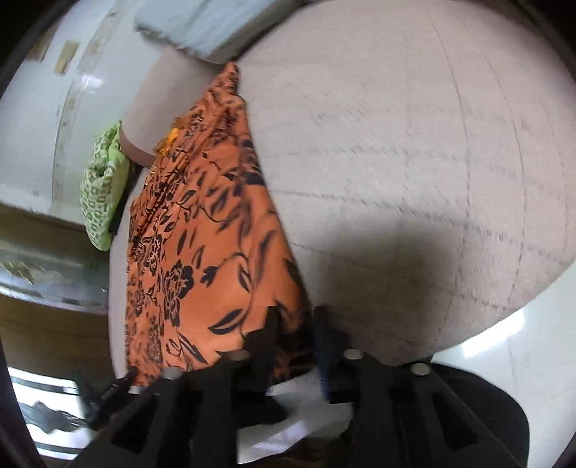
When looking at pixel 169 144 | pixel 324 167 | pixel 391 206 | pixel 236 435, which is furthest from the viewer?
pixel 169 144

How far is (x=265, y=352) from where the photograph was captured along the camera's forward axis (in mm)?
81

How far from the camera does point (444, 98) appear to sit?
80mm

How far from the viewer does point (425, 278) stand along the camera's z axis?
3.27 inches

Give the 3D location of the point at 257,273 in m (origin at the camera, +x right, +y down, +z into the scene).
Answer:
(-0.019, 0.013, 0.133)

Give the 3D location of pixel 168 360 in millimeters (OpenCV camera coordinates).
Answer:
(-129, 115, 189)

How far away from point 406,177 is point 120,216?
100.5 cm

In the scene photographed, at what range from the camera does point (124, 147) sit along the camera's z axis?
574 millimetres

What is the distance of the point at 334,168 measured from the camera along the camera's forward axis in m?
0.12

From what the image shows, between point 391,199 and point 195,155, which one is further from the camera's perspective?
point 195,155

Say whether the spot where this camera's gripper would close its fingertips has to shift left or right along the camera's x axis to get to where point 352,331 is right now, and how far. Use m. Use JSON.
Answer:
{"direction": "right", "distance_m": 0.029}

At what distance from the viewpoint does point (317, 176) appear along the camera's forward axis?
129mm

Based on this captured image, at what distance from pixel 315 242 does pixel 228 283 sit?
0.221ft

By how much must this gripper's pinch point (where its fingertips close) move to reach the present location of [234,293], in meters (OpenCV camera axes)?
(-0.038, -0.009, 0.012)

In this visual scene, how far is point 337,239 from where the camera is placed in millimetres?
114

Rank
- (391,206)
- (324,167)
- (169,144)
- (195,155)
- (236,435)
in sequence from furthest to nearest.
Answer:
1. (169,144)
2. (195,155)
3. (324,167)
4. (391,206)
5. (236,435)

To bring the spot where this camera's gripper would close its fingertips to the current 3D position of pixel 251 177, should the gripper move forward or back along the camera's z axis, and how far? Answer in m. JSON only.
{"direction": "forward", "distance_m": 0.034}

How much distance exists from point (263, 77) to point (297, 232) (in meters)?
0.24

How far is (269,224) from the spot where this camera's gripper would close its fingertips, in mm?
56

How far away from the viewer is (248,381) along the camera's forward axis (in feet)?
0.22

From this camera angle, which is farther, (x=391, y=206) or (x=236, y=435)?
(x=391, y=206)

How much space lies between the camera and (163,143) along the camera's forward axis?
1.475ft

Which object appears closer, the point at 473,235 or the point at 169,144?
the point at 473,235

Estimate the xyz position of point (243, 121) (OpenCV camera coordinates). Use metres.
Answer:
(-0.050, -0.139, 0.205)

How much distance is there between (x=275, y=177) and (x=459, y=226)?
121 mm

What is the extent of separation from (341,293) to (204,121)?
0.33m

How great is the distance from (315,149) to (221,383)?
13.7 cm
